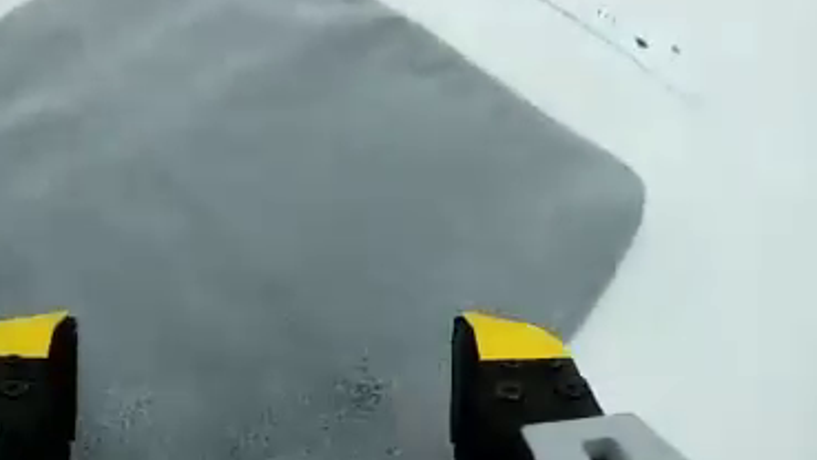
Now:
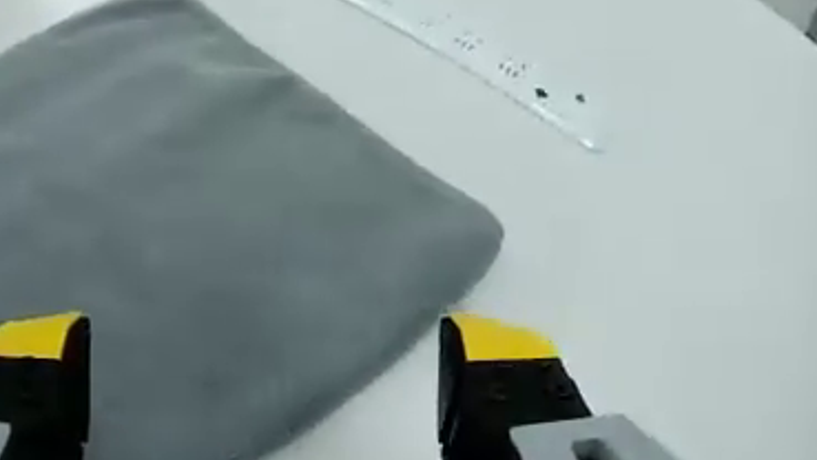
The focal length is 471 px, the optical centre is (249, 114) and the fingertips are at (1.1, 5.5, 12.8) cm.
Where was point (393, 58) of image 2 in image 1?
out of view
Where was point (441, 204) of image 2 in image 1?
[584, 163]
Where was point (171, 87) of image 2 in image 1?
[246, 28]
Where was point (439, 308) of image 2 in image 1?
[594, 279]
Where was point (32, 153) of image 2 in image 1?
[77, 117]
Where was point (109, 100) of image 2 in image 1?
[170, 48]
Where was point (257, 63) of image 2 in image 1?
[350, 0]
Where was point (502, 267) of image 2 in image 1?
[646, 230]
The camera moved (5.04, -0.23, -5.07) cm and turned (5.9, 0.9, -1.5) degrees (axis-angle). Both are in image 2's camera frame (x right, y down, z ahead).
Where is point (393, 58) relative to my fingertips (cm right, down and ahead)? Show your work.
Same point in image 1: out of view, so can't triangulate
Depth ~ 32.8 cm
Right of the camera ~ 10.4 cm
Down from the camera ~ -4.1 cm
Offset = (right, down, depth) - fingertips = (10.4, -4.1, 32.8) - (1.1, 5.5, 12.8) = (9.3, -9.6, 20.0) cm
Between the fingers? no
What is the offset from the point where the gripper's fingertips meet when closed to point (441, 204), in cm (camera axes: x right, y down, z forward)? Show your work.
Same point in image 1: (584, 163)
Lens distortion: too large to triangulate
Depth ~ 23.2 cm
Right of the camera ~ 10.2 cm
Down from the camera ~ 4.8 cm
Offset = (right, down, depth) - fingertips = (10.2, 4.8, 23.2) - (1.1, 5.5, 12.8) = (9.1, -0.7, 10.4) cm
Between the fingers? no
